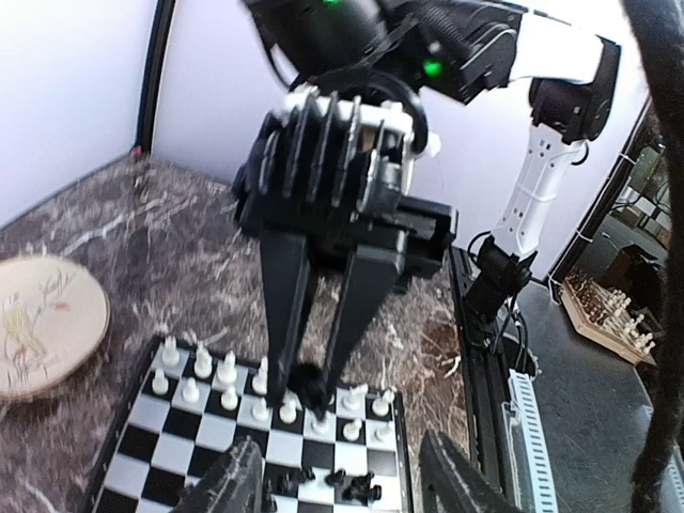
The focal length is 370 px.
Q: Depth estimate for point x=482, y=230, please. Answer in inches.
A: about 29.8 inches
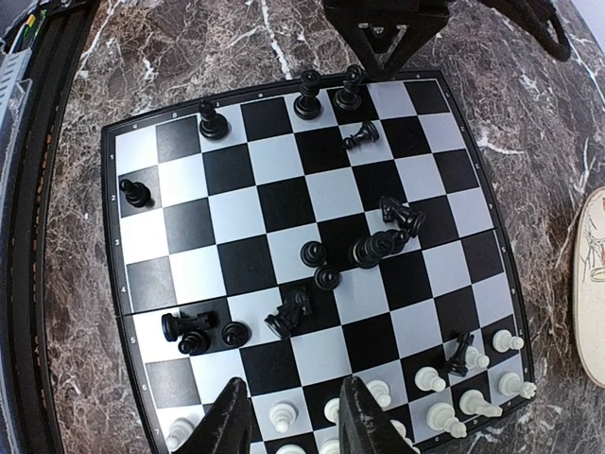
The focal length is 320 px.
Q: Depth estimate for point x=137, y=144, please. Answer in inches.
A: about 8.2 inches
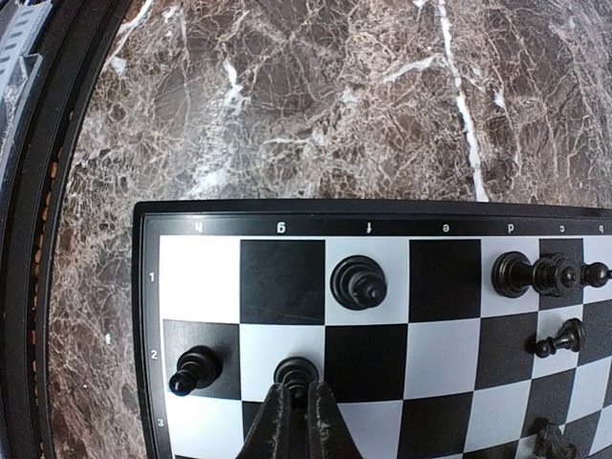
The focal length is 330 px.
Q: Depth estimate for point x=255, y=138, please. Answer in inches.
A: about 5.6 inches
